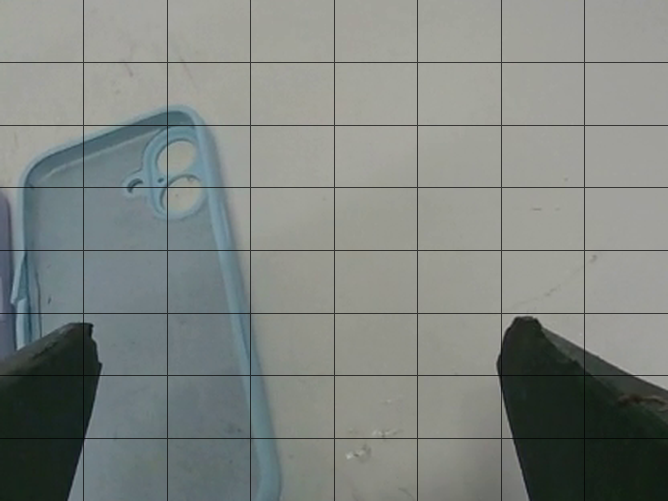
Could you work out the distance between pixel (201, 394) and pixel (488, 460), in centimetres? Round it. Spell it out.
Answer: nine centimetres
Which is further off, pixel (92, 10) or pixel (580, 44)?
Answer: pixel (92, 10)
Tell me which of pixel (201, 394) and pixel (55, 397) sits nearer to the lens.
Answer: pixel (55, 397)
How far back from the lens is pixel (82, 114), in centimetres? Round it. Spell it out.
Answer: twenty-nine centimetres
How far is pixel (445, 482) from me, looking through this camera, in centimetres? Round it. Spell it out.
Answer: nineteen centimetres
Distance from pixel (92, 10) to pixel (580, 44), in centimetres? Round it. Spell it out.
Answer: twenty-one centimetres
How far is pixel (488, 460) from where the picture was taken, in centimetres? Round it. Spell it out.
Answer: nineteen centimetres
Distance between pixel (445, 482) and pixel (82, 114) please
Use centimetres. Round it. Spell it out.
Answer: twenty-one centimetres
